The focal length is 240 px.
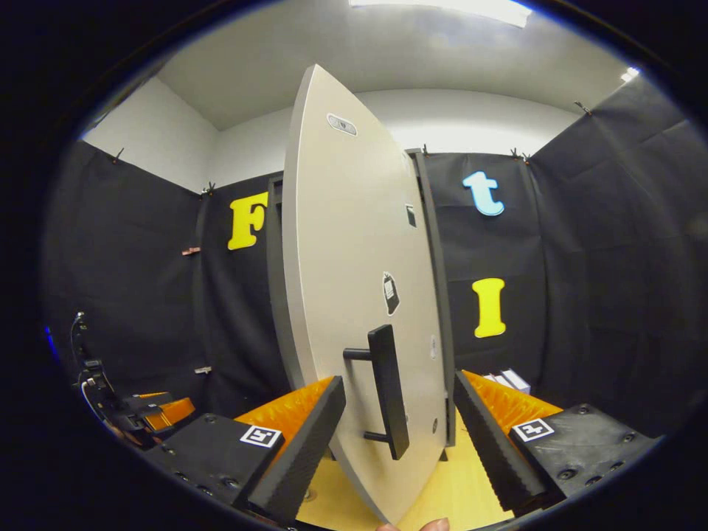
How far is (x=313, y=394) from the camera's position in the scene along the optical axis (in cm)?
11.7

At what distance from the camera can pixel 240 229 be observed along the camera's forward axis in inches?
43.49

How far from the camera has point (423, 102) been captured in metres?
1.254

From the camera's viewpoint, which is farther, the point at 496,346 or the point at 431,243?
the point at 496,346

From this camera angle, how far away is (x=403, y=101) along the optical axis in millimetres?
1282

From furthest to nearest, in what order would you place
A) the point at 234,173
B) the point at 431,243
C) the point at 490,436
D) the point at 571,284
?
the point at 234,173 → the point at 571,284 → the point at 431,243 → the point at 490,436

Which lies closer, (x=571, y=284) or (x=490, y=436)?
(x=490, y=436)

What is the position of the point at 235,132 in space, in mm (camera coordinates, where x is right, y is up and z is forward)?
(-959, 1139, 1380)

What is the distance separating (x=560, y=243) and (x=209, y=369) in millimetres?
1882

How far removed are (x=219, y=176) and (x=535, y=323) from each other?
6.907ft

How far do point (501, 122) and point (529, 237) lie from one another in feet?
3.309

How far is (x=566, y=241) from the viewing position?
2.520 feet

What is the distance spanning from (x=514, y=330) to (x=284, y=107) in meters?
2.300

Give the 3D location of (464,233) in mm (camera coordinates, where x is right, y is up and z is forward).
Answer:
(522, 178, 1028)

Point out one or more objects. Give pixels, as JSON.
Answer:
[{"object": "pale grey cabinet door", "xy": [352, 295]}]

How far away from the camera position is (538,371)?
0.863 metres

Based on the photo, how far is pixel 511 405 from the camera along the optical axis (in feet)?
0.241

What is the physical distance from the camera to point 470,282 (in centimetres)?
99.2
